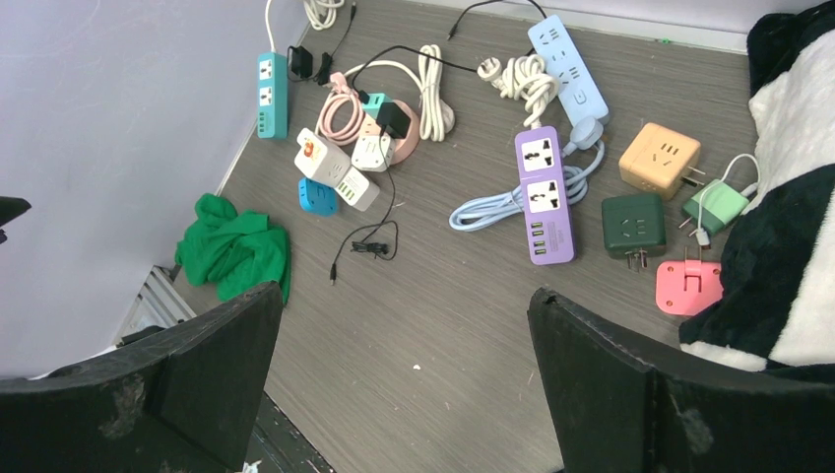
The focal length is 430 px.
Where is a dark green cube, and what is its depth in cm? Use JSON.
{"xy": [633, 212], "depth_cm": 43.8}
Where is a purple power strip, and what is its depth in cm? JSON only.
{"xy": [538, 153], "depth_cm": 49.6}
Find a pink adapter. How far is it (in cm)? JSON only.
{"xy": [688, 286], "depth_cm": 43.1}
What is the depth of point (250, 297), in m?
0.127
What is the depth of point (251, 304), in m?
0.122
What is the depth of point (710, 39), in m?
0.497
